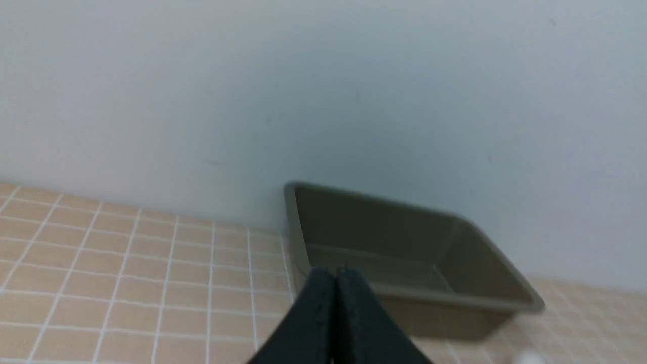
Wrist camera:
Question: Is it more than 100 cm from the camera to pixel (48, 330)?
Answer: No.

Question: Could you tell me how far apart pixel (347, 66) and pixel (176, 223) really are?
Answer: Around 30.0 cm.

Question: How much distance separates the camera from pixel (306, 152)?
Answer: Around 61.9 cm.

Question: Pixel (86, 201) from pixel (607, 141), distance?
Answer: Around 73.3 cm.

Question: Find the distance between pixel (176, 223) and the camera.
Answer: Around 60.0 cm.

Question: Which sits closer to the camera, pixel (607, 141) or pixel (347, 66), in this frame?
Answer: Pixel (347, 66).

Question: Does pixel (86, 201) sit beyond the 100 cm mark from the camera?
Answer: No.

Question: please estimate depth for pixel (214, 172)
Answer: Around 61.2 cm.

